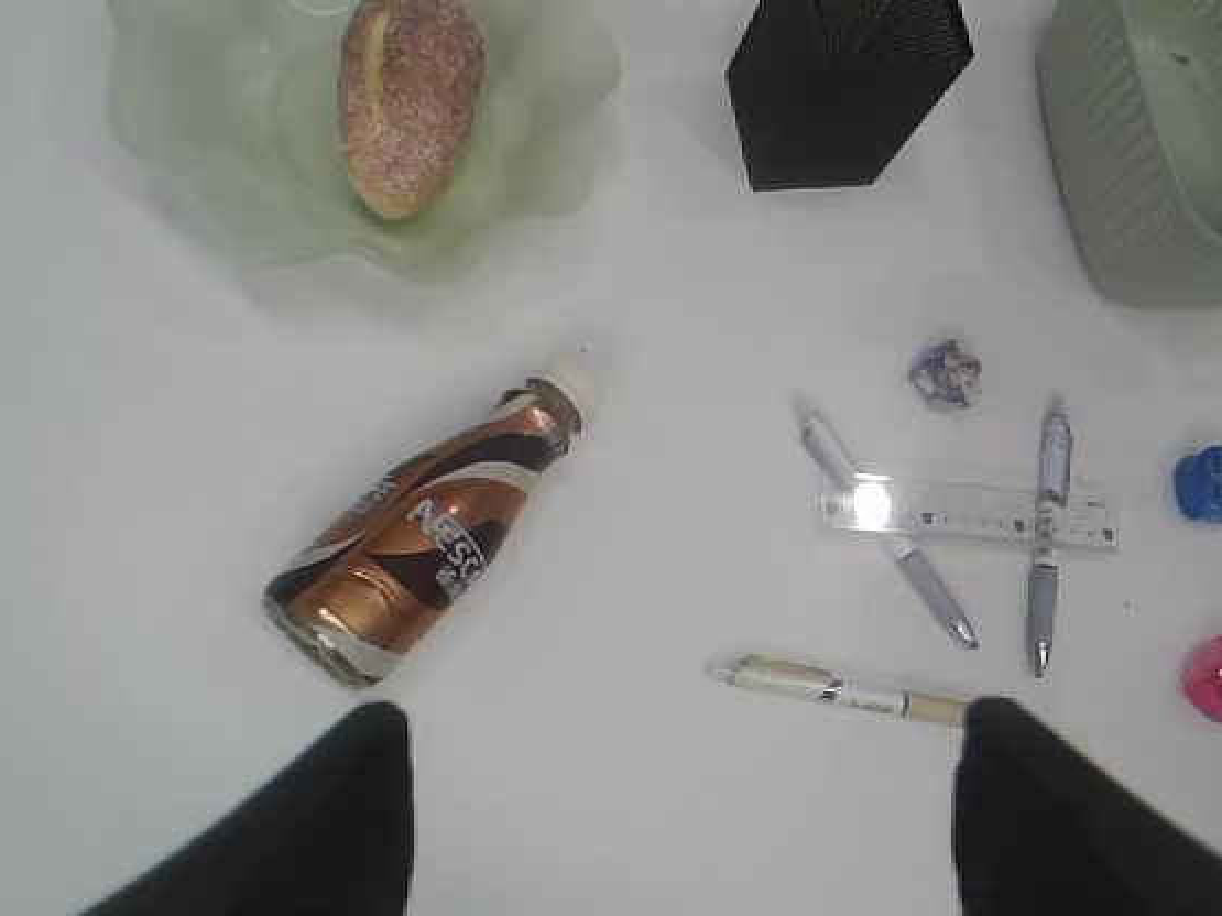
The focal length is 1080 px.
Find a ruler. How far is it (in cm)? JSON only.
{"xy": [877, 505], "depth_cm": 53.3}
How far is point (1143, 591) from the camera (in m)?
0.560
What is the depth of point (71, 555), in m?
0.443
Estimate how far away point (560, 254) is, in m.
0.532
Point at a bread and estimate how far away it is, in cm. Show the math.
Position in the image: (412, 53)
Edge pixels: (340, 110), (472, 110)
Apparent size = 472 − 340 = 132 px
Physical size ≈ 5.6 cm
Distance = focal length × physical size / apparent size = 1080 × 5.6 / 132 = 45.8 cm
